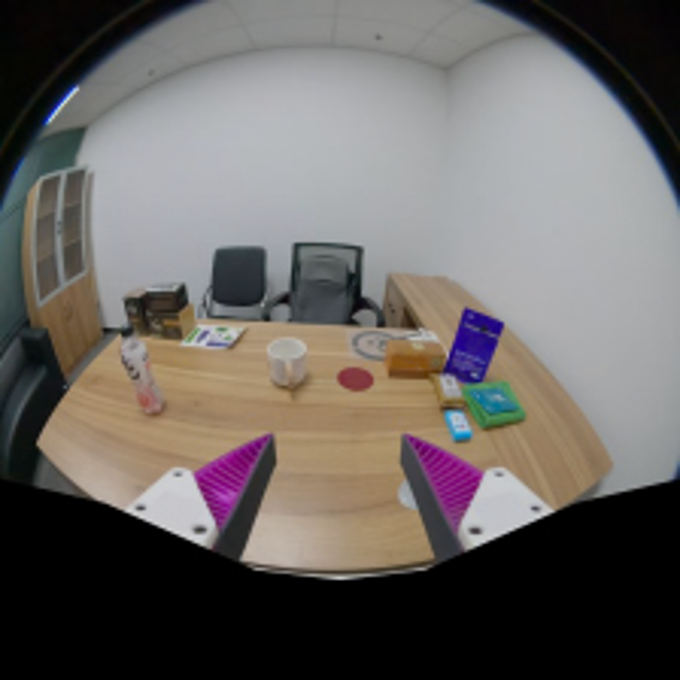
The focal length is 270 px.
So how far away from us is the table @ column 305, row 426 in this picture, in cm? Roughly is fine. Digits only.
51
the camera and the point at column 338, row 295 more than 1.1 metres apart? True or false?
true
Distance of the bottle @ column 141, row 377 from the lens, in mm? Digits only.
416
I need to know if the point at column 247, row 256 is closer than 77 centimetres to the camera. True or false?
false
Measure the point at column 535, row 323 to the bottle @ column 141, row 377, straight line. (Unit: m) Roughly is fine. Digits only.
1.31
